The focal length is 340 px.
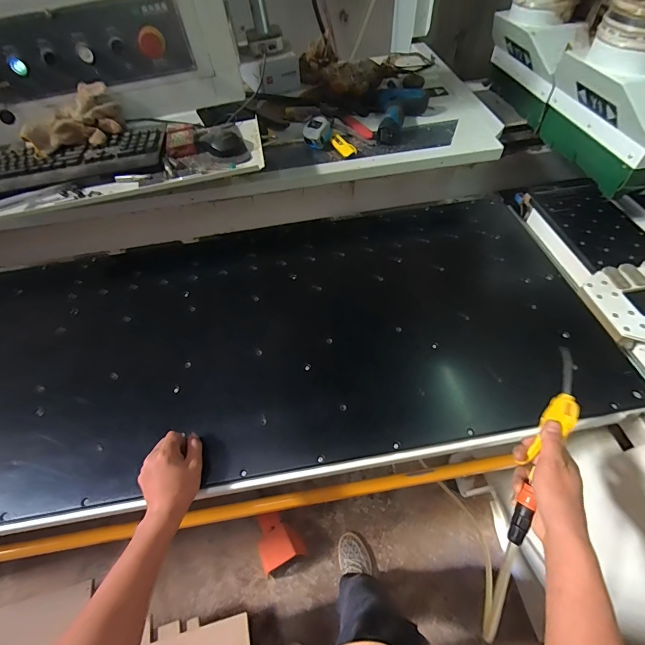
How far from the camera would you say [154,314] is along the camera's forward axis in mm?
749

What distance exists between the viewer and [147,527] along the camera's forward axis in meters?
0.472

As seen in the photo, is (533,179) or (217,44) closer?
(217,44)

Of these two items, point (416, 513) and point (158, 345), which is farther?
point (416, 513)

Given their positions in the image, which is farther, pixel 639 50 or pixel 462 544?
pixel 462 544

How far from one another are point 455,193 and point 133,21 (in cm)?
101.1

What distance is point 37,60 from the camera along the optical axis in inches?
23.09

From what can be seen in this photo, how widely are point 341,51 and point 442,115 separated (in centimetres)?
158.9

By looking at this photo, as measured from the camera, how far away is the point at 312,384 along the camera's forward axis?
64.4 cm

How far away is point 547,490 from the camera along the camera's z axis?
417 millimetres

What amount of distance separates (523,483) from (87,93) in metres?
0.975

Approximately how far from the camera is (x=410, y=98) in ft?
2.802

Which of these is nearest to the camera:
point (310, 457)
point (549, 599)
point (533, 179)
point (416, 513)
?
point (549, 599)

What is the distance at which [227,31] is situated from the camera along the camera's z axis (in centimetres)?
63.8

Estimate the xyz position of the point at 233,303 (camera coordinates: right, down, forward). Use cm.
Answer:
(-19.9, -4.3, 76.9)

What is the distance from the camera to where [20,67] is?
58.3 cm

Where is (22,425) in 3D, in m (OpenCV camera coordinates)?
(-0.579, 0.199, 0.662)

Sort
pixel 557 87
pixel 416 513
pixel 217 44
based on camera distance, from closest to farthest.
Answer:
pixel 217 44 → pixel 557 87 → pixel 416 513

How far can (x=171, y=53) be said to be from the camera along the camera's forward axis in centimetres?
64.1

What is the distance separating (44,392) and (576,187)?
1.360 m

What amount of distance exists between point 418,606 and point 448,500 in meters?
0.360

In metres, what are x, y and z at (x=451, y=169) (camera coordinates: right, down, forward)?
(0.434, -0.514, 1.153)

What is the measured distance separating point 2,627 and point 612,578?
78.56 inches
